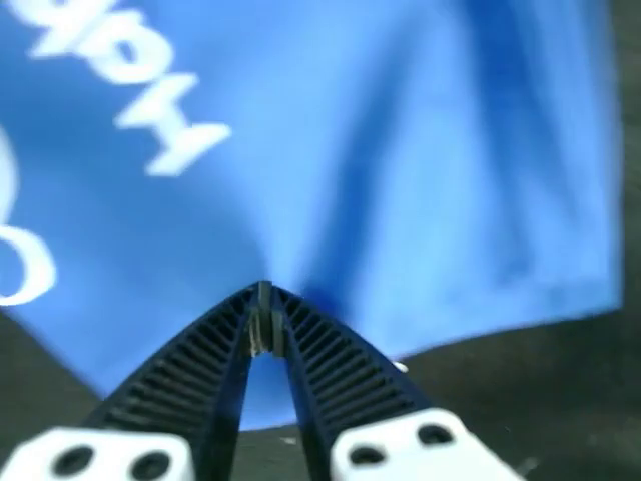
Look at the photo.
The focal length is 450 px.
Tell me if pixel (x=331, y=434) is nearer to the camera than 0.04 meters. no
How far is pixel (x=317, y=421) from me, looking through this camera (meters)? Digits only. 0.083
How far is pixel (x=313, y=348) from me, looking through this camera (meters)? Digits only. 0.103
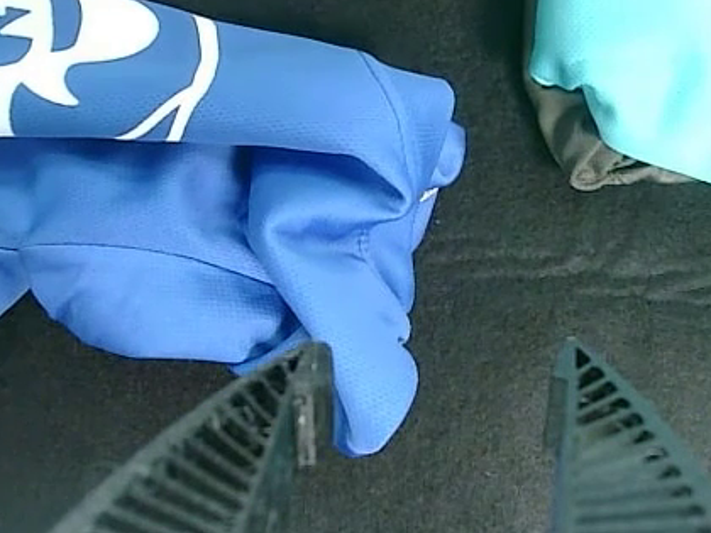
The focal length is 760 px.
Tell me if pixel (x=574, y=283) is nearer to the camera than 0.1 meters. no
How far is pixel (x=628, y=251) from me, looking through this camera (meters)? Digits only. 0.264
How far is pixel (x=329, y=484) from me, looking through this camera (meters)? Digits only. 0.265
